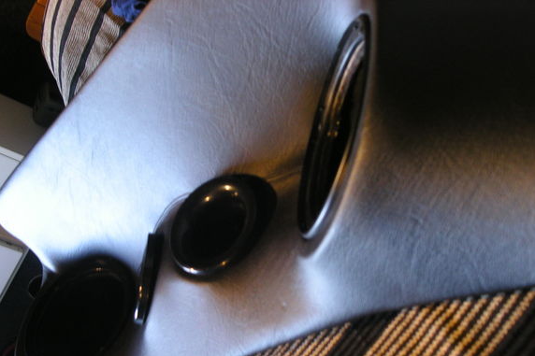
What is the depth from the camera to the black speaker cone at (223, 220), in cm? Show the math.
Edge pixels: (171, 224), (268, 224)
True size across the line of sight ≈ 8.1 cm
Size in the image = 268 − 171 = 97 px
Focal length ≈ 660 px
Depth = focal length × true size / size in the image = 660 × 8.1 / 97 = 55.1 cm
